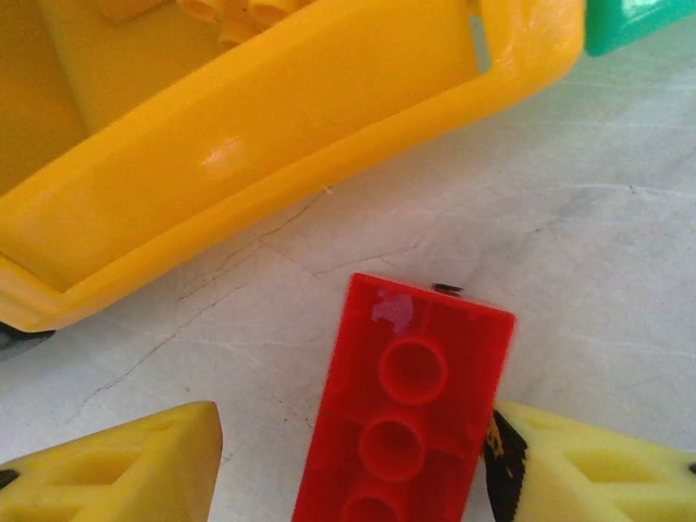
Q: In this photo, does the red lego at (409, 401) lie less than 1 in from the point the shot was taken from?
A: No
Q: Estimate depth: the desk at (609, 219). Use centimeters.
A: About 9.4 cm
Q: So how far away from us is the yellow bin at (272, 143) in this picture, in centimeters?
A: About 7.1 cm
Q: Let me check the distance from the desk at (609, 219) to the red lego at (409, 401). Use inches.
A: About 2.4 in
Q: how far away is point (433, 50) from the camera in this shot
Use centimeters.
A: About 6.4 cm
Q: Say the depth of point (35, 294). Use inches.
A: About 3.2 in
